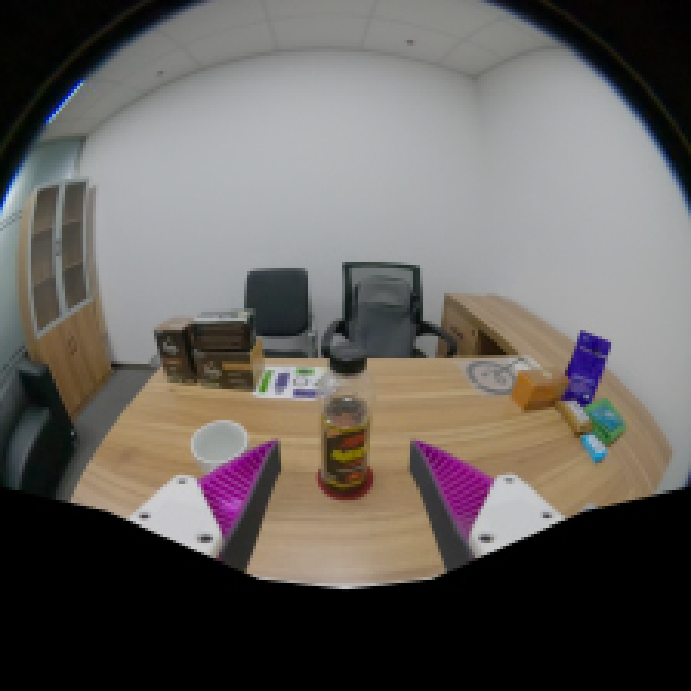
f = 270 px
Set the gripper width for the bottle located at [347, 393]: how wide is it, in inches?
2.0 in

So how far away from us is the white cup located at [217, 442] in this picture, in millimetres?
365 mm

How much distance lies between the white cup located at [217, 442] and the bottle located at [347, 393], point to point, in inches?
9.6 in

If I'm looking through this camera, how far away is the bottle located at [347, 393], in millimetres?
278 mm

